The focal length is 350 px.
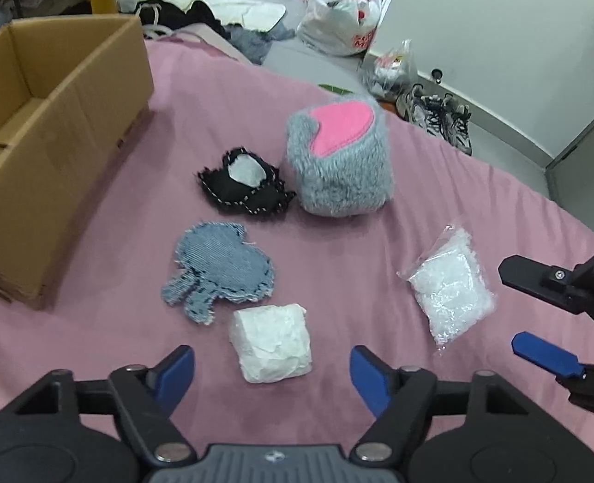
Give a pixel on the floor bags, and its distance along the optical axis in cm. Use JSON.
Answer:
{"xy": [341, 19], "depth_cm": 98.7}

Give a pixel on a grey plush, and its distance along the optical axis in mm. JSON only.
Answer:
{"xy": [339, 159], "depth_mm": 200}

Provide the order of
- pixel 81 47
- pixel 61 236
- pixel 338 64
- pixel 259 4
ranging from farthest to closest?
pixel 259 4 > pixel 338 64 > pixel 81 47 > pixel 61 236

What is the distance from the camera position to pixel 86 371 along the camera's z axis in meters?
0.157

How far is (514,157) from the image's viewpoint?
1.157m

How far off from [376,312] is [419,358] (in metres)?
0.043

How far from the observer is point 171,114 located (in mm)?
261

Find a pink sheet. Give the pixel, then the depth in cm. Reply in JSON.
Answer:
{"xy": [369, 266], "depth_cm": 23.5}

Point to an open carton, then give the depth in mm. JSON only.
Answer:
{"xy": [32, 146], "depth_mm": 129}

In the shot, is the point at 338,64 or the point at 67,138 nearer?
the point at 67,138

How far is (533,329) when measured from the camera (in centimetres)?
23.8

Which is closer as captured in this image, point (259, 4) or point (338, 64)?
point (338, 64)

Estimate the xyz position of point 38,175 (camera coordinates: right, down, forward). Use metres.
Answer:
(-0.134, -0.038, 0.140)

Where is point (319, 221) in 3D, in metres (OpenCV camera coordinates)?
(0.016, -0.014, 0.244)

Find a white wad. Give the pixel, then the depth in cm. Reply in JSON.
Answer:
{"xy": [272, 342], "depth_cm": 17.3}

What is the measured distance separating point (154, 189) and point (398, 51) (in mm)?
1021

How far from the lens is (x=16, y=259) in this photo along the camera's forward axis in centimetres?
13.2

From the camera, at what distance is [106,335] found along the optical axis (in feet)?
0.562

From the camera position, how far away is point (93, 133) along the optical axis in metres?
0.181

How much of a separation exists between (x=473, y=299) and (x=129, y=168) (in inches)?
10.41

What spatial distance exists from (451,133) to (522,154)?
1.699ft

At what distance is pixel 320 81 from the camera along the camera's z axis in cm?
106.2
